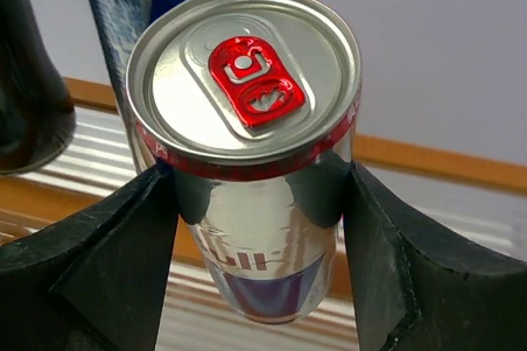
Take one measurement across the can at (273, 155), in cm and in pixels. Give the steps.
Real span ≈ 5.0 cm
Edges: (141, 137), (349, 166)
Span in pixels = √((349 − 141)² + (166 − 137)²) = 210 px
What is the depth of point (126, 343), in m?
0.095
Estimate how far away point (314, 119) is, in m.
0.092
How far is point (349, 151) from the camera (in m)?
0.110
